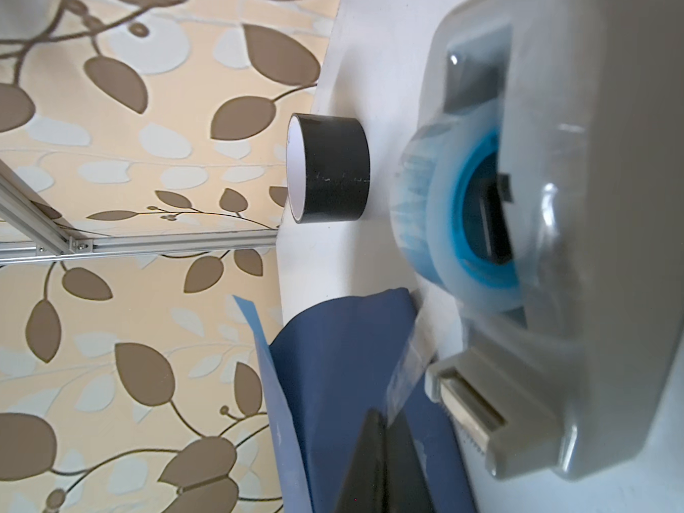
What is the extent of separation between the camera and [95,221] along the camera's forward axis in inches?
28.80

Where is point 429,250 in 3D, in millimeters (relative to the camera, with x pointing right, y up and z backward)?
(20, 1, -72)

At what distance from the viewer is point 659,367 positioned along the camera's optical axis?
0.08 metres

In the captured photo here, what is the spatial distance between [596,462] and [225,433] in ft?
2.74

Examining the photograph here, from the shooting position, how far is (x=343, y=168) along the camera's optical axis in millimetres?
253

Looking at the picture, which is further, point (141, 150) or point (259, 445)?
point (259, 445)

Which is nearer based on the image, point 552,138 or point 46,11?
point 552,138

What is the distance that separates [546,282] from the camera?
0.07 metres

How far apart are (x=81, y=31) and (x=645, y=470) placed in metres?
0.50

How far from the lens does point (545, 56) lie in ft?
0.18

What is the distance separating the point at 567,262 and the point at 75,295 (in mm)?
953

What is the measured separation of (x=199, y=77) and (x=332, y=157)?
0.26m

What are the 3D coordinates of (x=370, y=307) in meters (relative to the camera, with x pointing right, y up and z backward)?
(0.017, -0.025, -0.187)

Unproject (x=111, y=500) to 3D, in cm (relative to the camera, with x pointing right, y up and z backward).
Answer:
(-42.2, -42.2, -72.7)

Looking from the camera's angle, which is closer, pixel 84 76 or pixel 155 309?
pixel 84 76

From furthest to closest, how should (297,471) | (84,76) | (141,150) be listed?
(141,150), (84,76), (297,471)

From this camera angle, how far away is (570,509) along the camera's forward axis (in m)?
0.11

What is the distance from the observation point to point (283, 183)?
0.68 meters

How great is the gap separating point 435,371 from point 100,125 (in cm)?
53.4

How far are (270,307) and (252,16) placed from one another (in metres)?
0.65

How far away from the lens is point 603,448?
0.08m

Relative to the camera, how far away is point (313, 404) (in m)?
0.17

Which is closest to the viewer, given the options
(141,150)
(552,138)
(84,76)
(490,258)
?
(552,138)
